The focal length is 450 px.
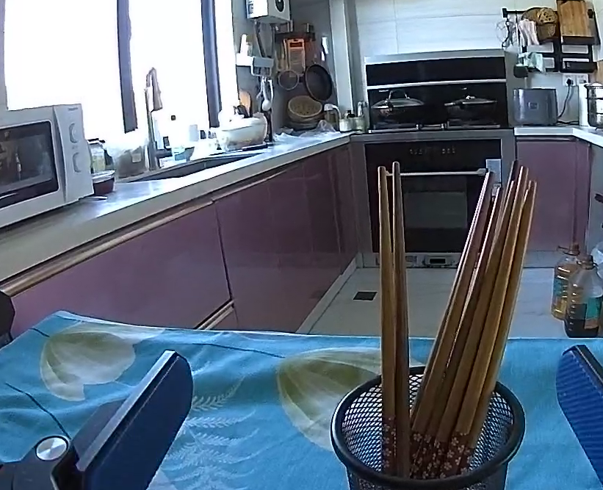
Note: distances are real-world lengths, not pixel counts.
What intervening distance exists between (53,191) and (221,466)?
2.916ft

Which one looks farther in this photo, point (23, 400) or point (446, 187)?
point (446, 187)

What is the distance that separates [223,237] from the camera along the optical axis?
133.0 cm

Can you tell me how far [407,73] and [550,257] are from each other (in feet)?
4.690

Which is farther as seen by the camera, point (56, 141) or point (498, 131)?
point (498, 131)

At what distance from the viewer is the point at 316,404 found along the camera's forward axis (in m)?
0.369

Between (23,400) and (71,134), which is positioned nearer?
(23,400)

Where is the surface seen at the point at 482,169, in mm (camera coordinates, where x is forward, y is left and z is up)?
(2259, -966, 407)

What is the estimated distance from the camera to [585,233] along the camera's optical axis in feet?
6.662

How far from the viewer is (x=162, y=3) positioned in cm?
199.7

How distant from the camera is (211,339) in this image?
46.6 cm

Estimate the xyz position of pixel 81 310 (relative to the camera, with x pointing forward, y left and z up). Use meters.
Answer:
(0.808, 0.437, -0.128)

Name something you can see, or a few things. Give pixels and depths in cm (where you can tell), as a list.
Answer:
- blue flowered cloth (252, 420): 35.7 cm
- black mesh cup (428, 486)

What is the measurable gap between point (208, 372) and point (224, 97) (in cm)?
230.3

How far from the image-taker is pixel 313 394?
0.380 m

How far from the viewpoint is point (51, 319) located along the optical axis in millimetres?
557

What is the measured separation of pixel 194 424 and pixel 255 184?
48.00 inches

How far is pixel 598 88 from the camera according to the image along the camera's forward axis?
168.6 cm
